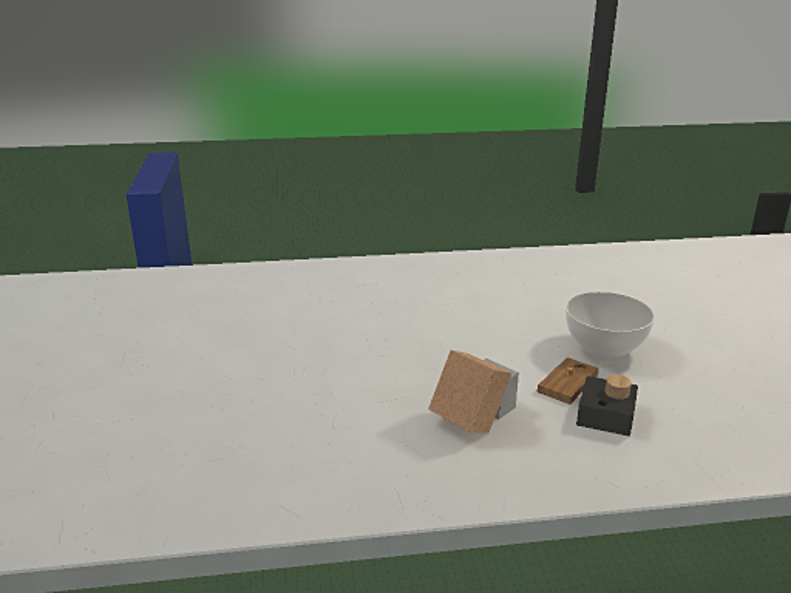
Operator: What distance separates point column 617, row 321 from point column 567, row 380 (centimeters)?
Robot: 15.6 cm
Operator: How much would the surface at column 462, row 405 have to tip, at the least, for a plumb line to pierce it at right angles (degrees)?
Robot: 60°
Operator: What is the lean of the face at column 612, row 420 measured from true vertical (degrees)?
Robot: 1°
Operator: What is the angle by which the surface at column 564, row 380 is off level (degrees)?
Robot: 3°
